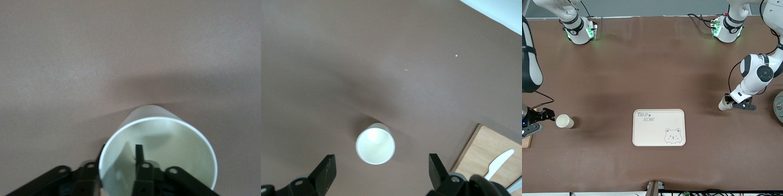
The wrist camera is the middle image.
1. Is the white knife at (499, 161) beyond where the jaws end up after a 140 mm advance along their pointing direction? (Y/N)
Y
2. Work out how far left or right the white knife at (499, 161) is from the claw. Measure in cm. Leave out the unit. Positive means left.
-27.8
